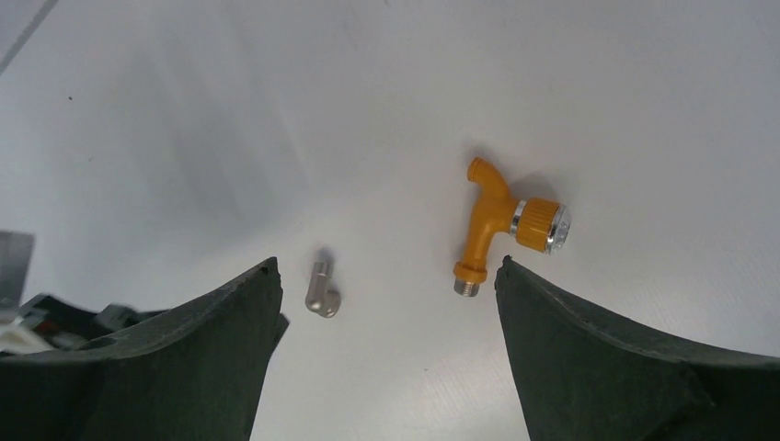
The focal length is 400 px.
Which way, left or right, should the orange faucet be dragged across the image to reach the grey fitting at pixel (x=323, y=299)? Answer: left
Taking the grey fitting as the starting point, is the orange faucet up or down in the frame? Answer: up
